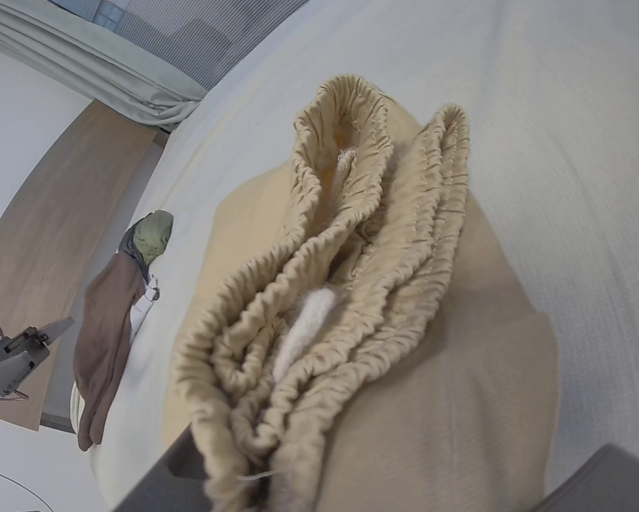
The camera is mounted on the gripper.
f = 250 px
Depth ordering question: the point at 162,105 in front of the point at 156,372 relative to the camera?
No
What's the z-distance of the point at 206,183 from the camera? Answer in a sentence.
I'd estimate 0.397 metres.
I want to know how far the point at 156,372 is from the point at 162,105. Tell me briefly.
1.249 metres or so.
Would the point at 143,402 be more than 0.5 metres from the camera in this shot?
No
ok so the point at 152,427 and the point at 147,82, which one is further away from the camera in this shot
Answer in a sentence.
I think the point at 147,82.
